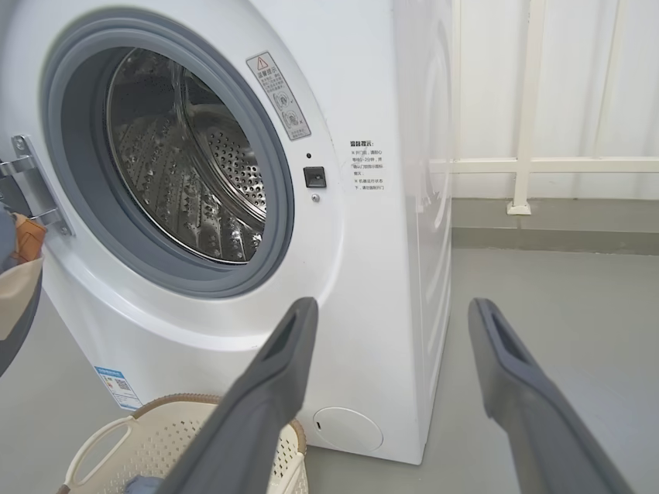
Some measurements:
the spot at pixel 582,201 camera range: 41 inches
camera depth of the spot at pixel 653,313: 27 inches
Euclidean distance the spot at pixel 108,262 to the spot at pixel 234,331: 8 inches
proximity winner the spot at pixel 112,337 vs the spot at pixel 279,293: The spot at pixel 279,293
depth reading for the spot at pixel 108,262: 22 inches
